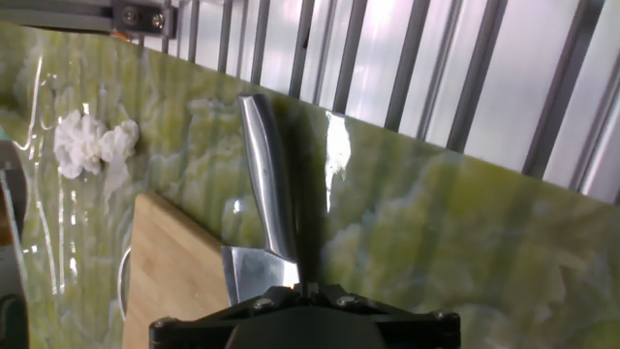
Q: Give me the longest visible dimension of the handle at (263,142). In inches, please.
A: about 4.4 inches
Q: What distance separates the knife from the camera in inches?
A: about 12.6 inches
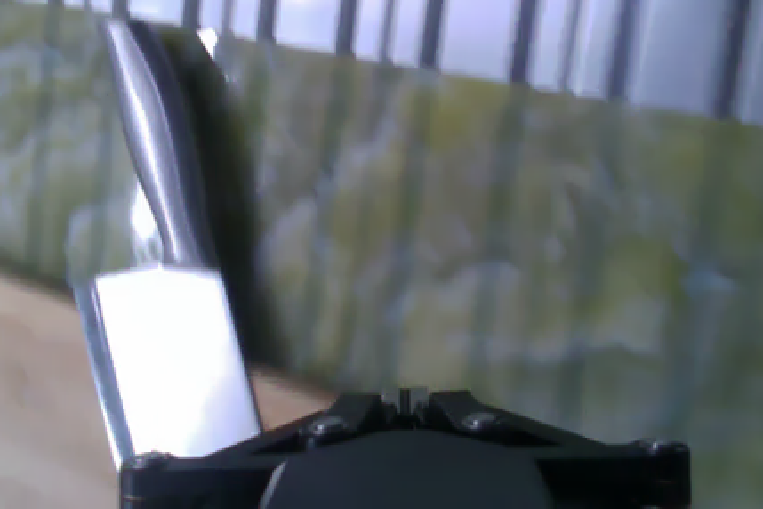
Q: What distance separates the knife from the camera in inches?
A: about 14.6 inches
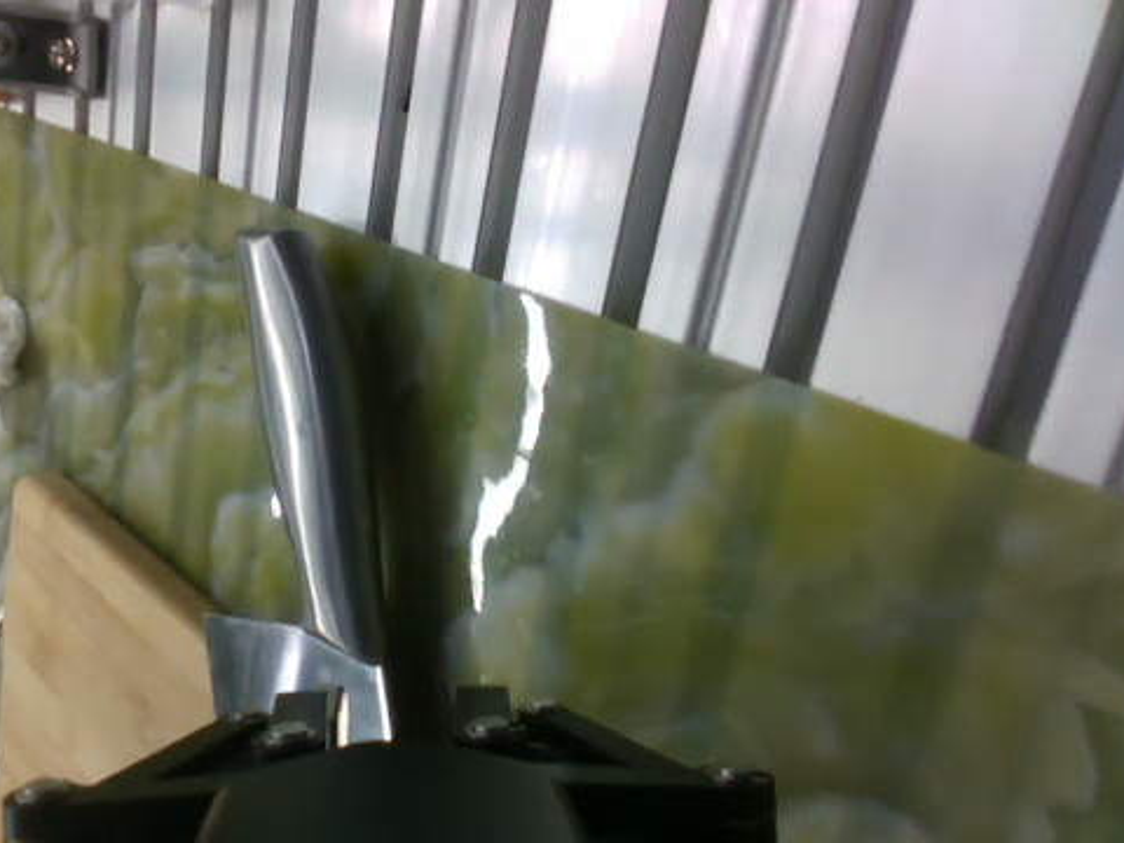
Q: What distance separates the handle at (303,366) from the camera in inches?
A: about 10.8 inches
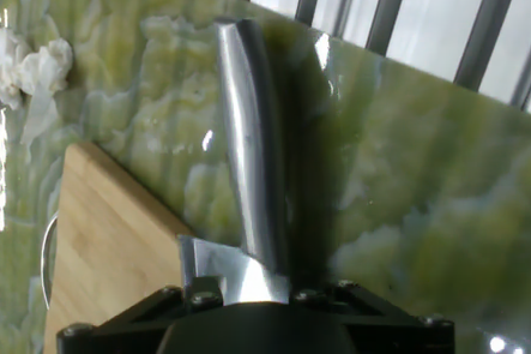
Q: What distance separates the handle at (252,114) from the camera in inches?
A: about 8.3 inches
